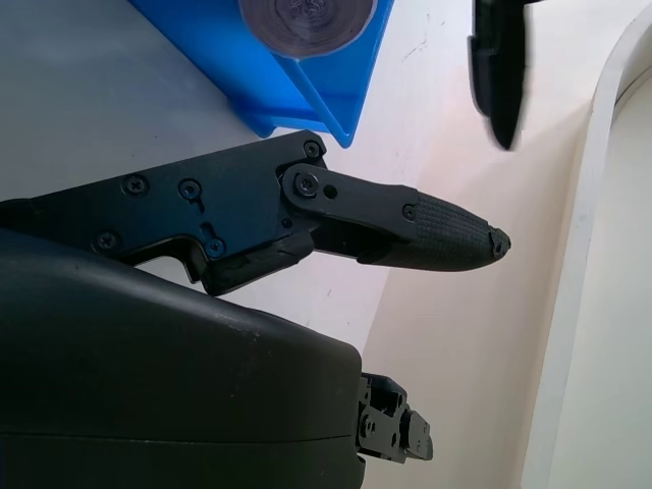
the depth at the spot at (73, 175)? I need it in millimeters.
183 millimeters
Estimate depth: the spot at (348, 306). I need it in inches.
20.2 inches
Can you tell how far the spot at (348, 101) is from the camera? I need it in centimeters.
26.5 centimeters
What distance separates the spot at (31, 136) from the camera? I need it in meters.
0.165 meters
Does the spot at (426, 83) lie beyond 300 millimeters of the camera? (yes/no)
Yes
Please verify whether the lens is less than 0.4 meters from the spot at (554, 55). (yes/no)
No
